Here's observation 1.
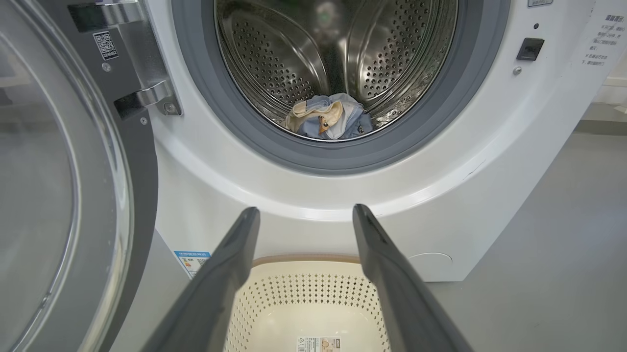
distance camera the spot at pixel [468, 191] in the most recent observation 0.320 m.
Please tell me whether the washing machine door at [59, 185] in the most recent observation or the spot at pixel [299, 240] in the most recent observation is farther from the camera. The spot at pixel [299, 240] in the most recent observation.
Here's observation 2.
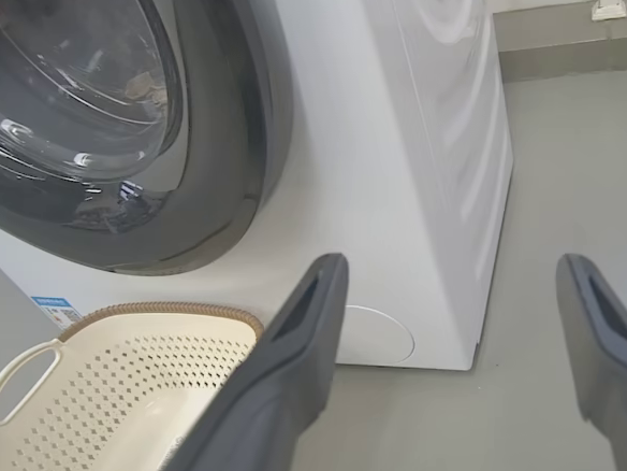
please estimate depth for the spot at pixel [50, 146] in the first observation 0.149 m.
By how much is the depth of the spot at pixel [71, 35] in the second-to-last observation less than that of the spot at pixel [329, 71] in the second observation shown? 0.203 m.
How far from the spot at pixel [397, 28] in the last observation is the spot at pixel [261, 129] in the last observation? 0.120 m.
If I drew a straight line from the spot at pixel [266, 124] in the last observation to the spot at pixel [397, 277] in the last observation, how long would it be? 0.193 m.
